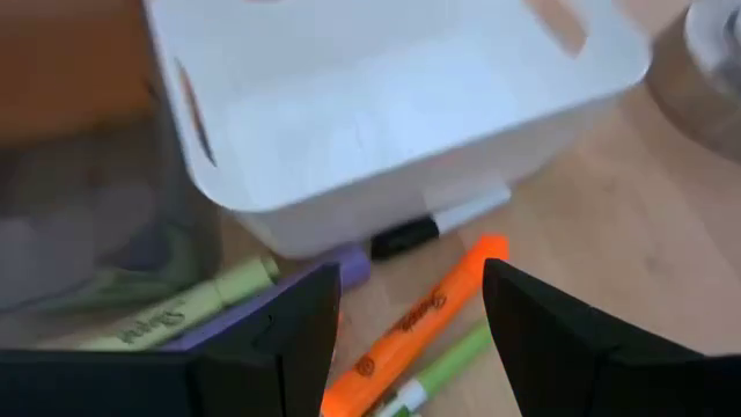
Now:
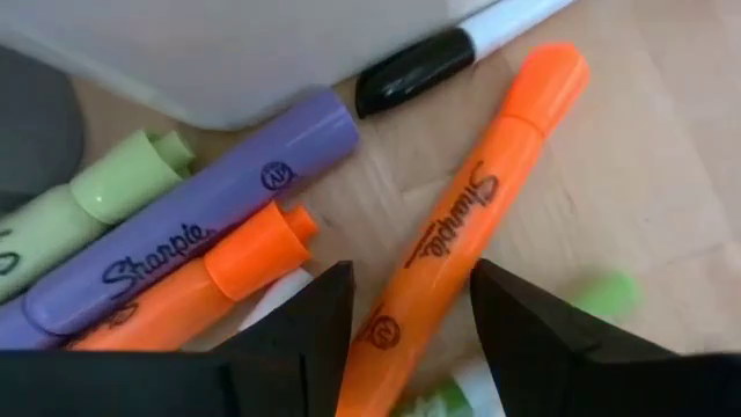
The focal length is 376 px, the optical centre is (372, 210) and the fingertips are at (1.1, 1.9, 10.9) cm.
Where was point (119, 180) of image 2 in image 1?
[242, 280]
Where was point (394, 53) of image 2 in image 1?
[394, 228]
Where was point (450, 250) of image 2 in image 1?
[413, 330]
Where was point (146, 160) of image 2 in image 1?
[258, 271]
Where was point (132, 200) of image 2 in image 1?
[245, 293]
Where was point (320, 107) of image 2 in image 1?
[351, 253]
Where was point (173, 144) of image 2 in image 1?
[271, 264]
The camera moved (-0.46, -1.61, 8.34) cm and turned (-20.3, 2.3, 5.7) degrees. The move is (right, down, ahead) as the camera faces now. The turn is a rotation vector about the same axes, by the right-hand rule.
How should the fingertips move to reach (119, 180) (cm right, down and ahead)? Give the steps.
In image 1: (242, 280)
Lens distortion: small
With the camera's turn undone = (242, 280) rotated by (20.3, -2.3, -5.7) degrees = (227, 159)
Parallax in x = 227 - 119 = 108 px
Pixels from centre = 227 - 372 = -145 px
Depth = (focal length * move right - pixels from centre * move ahead) / parallax = (376 * (-0.46) - (-145) * 8.34) / 108 = (-172.96 - (-1209.3)) / 108 = 1036.34 / 108 = 9.6 cm
Right of the camera = (x - centre x) * depth / focal length = (119 - 372) * 9.6 / 376 = -6.5 cm
Down from the camera = (y - centre y) * depth / focal length = (180 - 210) * 9.6 / 376 = -0.8 cm
From the fingertips = (right, down, depth) - fingertips = (-6.5, -0.8, 9.6) - (1.1, 1.9, 10.9) = (-7.6, -2.7, -1.3) cm
Between the fingers? no
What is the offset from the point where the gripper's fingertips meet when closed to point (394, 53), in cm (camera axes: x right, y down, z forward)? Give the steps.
In image 1: (394, 228)
Lens distortion: small
With the camera's turn undone = (394, 228) rotated by (20.3, -2.3, -5.7) degrees = (374, 90)
Parallax in y = 90 - 53 = 37 px
Pixels from centre = 90 - 210 = -120 px
Depth = (focal length * move down - pixels from centre * move ahead) / parallax = (376 * (-1.61) - (-120) * 8.34) / 37 = (-605.36 - (-1000.8)) / 37 = 395.44 / 37 = 10.7 cm
Right of the camera = (x - centre x) * depth / focal length = (394 - 372) * 10.7 / 376 = 0.6 cm
Down from the camera = (y - centre y) * depth / focal length = (53 - 210) * 10.7 / 376 = -4.5 cm
From the fingertips = (right, down, depth) - fingertips = (0.6, -4.5, 10.7) - (1.1, 1.9, 10.9) = (-0.5, -6.4, -0.2) cm
Between the fingers? no
